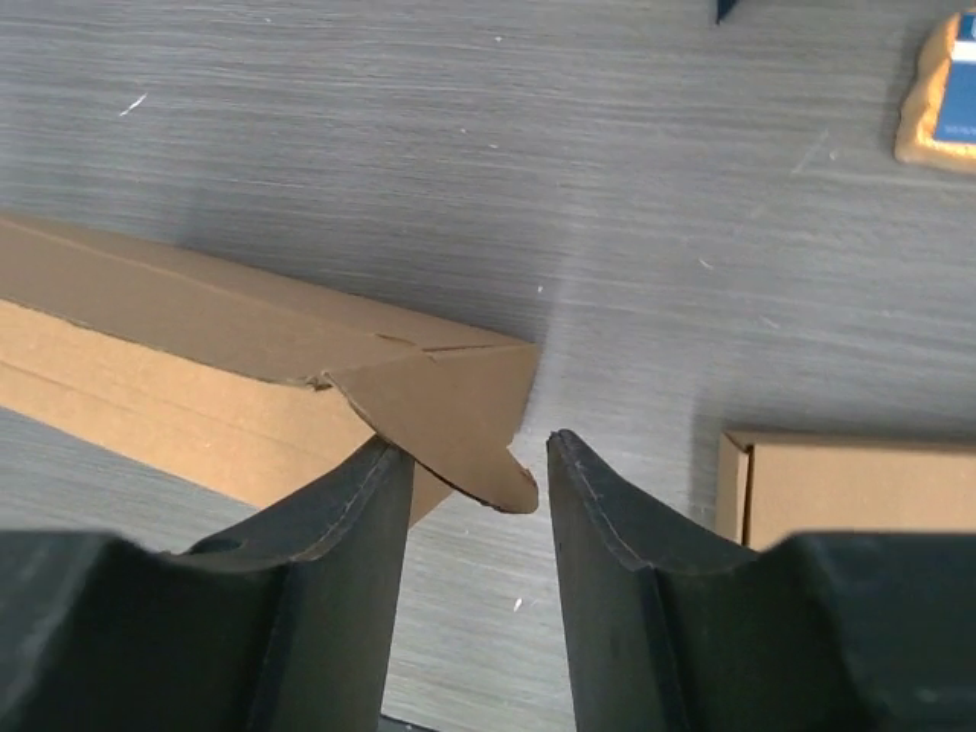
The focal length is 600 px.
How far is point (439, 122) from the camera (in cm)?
36.6
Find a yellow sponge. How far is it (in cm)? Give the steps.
Pixel: (937, 144)
Edges: (935, 31), (935, 165)
Size in the image = 165 - 31 = 134 px
Physical size ≈ 6.4 cm
Distance from the camera = focal length × physical size / size in the image = 600 × 6.4 / 134 = 28.7 cm
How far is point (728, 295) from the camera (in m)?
0.339
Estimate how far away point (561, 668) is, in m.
0.367
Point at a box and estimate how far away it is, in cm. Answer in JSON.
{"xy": [276, 377], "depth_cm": 14.9}
